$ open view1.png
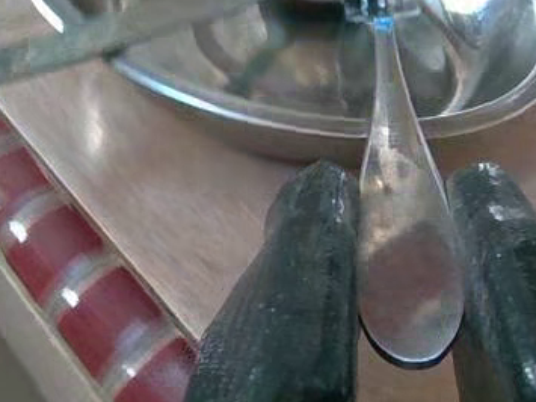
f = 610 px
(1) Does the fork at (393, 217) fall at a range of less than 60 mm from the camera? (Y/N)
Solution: N
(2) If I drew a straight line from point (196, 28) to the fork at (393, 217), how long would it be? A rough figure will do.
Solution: About 110 mm.
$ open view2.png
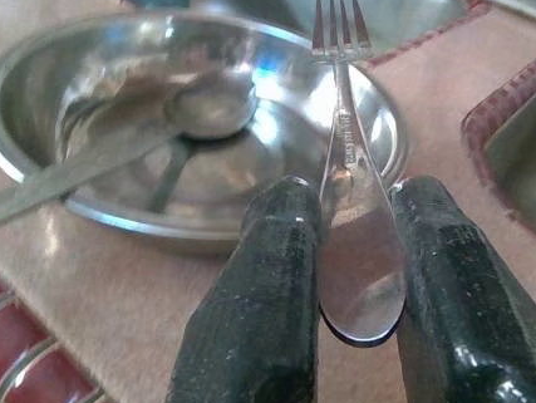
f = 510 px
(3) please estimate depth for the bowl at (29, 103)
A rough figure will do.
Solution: 179 mm or so.
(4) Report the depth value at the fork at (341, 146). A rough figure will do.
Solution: About 121 mm from the camera.
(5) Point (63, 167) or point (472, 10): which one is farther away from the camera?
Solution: Point (472, 10).
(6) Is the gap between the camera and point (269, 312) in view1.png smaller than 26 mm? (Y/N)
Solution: N
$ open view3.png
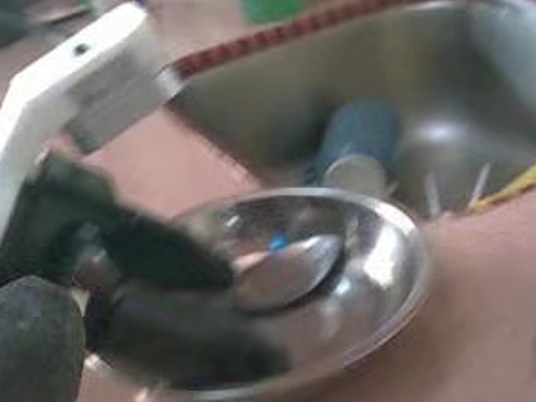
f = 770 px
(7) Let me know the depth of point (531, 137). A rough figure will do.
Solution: That's 686 mm.
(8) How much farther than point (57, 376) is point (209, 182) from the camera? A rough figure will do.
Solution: Roughly 375 mm farther from the camera.
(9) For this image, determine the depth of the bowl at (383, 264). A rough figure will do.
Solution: The camera is 316 mm from the bowl at (383, 264).
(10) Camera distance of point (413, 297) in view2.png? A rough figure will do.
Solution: Looks like 73 mm.
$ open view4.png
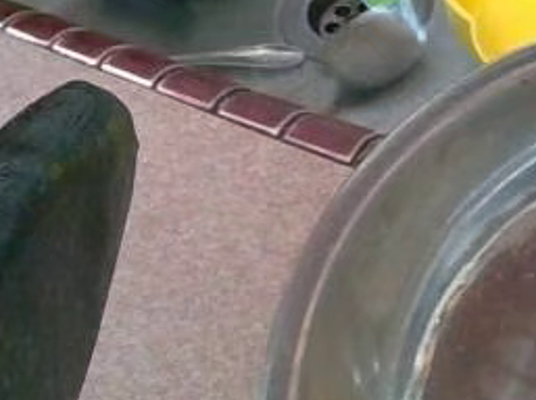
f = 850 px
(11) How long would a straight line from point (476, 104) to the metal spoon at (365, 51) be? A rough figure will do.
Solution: I'd say 278 mm.
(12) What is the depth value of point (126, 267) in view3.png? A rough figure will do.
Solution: 280 mm, roughly.
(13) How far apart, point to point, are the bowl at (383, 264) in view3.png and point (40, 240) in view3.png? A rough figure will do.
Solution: They're about 140 mm apart.
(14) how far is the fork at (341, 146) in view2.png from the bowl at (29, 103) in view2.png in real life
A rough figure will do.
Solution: My estimate is 117 mm.
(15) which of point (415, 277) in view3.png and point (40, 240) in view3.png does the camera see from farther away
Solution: My answer is point (415, 277) in view3.png.
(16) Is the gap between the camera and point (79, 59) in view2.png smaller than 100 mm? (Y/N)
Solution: N
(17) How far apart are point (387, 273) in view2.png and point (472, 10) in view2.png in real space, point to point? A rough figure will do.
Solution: Roughly 401 mm.
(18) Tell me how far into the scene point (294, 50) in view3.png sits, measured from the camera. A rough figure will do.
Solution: Its depth is about 729 mm.
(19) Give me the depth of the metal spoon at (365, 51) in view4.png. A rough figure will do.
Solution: 413 mm, roughly.
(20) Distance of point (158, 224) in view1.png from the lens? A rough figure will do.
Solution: Somewhere near 134 mm.
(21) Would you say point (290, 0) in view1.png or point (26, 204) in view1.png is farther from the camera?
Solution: Probably point (290, 0) in view1.png.
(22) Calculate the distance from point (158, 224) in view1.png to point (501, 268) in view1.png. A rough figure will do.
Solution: Around 83 mm, point to point.
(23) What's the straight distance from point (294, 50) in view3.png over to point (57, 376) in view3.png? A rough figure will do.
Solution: I get 663 mm.
